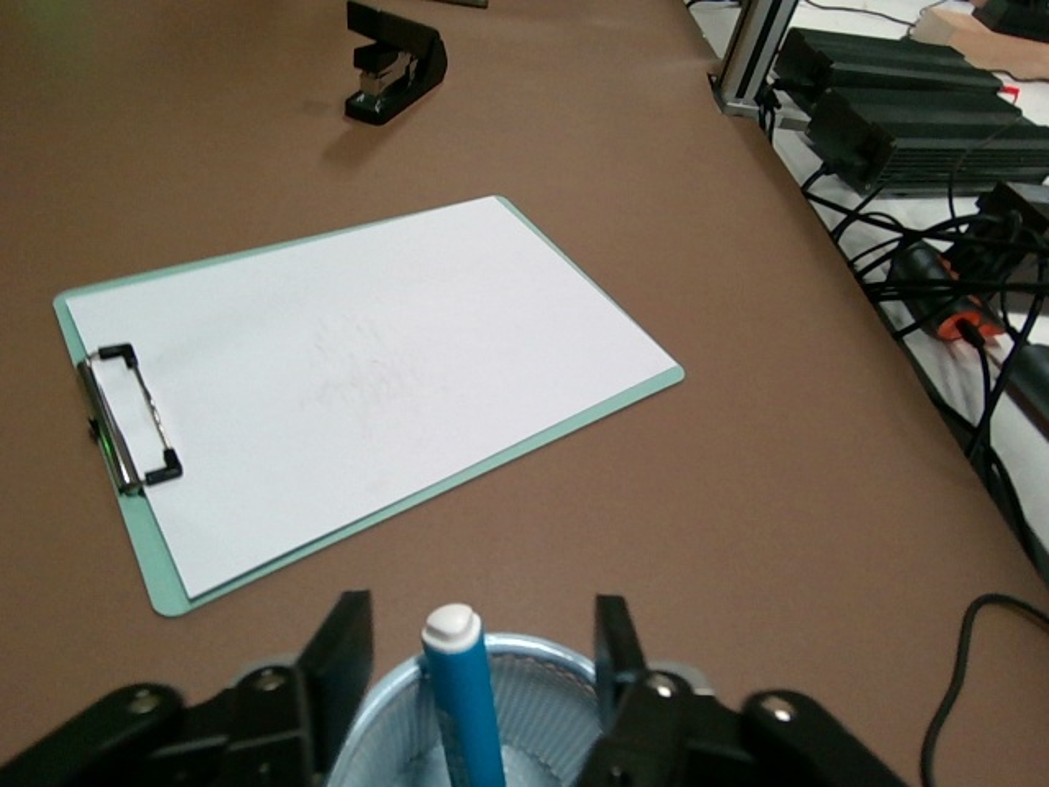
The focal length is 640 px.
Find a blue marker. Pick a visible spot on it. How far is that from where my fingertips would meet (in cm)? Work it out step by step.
Where the fingertips would meet: at (486, 627), depth ≈ 16.4 cm
Blue marker: at (453, 635), depth ≈ 15.3 cm
Ahead = object depth − fingertip depth = 15.3 − 16.4 = -1.1 cm
Right of the fingertips ≈ -0.7 cm
Down from the fingertips ≈ -0.2 cm
Straight-line distance = √(ahead² + right² + down²) = √((-1.1)² + (-0.7)² + (-0.2)²) = 1.3 cm
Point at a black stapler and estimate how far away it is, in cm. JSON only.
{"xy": [402, 66], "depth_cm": 57.4}
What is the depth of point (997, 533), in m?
0.360
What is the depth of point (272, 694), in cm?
11.1
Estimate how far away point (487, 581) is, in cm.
28.9
